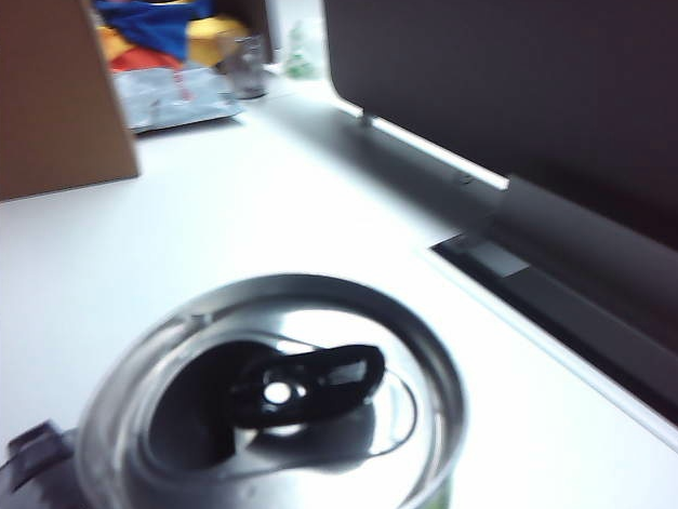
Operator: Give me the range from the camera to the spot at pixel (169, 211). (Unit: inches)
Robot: approx. 22.2 inches
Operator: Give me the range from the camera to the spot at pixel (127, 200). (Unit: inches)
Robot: approx. 23.2 inches
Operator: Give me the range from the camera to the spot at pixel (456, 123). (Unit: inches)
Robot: approx. 22.0 inches
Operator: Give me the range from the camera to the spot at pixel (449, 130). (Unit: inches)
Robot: approx. 22.7 inches
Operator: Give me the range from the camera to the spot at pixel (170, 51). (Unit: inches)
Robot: approx. 34.8 inches
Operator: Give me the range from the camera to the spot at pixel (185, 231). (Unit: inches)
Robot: approx. 20.7 inches
